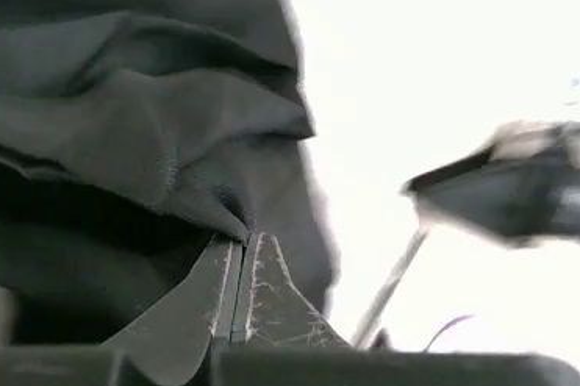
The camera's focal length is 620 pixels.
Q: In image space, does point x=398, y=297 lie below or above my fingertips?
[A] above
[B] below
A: B
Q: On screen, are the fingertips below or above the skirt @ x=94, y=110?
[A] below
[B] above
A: A
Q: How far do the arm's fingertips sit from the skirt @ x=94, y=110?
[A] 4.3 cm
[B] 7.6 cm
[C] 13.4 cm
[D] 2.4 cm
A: C
